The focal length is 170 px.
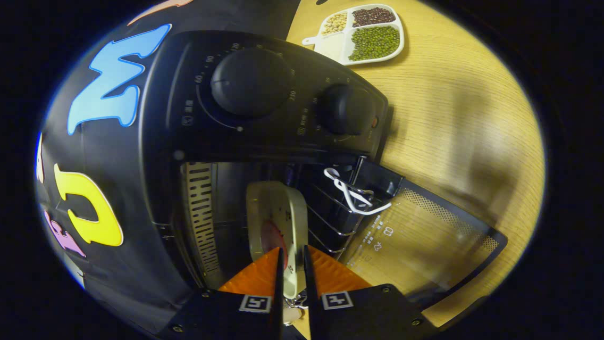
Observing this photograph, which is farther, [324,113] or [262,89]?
[324,113]

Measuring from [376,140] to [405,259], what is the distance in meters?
0.14

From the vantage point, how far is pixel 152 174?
0.193ft

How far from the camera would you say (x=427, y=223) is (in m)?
0.12

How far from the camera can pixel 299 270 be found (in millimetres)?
123

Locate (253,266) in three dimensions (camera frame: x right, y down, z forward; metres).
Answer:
(-0.033, 0.077, 0.098)

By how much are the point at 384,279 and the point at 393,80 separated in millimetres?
249

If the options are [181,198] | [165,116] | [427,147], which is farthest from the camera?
[427,147]

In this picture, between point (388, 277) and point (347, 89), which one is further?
point (388, 277)

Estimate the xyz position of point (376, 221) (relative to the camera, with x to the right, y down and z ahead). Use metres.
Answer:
(0.081, 0.061, 0.163)

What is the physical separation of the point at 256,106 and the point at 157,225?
0.09 meters

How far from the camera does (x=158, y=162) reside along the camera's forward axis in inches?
2.32

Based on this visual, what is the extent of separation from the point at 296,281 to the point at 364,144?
5.86 inches

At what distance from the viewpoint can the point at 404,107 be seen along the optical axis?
0.14m

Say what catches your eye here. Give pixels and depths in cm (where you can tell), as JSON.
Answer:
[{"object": "open oven", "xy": [266, 122], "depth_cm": 8.1}, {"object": "plate", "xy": [275, 218]}]

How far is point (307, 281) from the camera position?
0.08m

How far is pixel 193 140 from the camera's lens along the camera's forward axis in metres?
0.07

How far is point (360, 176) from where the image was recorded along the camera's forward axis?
0.455ft
